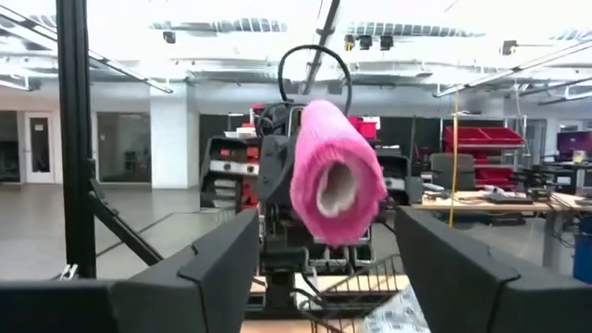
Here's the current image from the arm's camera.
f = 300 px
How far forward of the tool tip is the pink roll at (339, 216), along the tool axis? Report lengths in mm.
about 10 millimetres

